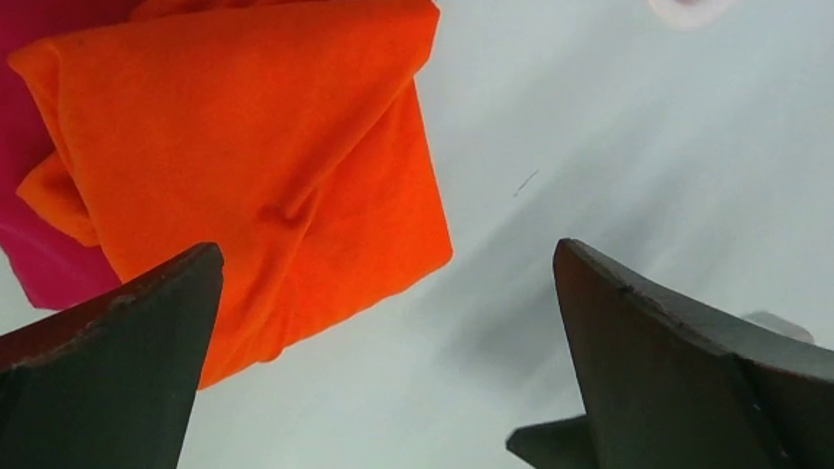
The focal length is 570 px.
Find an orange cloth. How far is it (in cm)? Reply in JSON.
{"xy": [244, 119], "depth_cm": 22.3}
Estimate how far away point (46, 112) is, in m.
0.202
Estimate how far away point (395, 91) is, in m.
0.251
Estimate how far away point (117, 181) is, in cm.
20.7
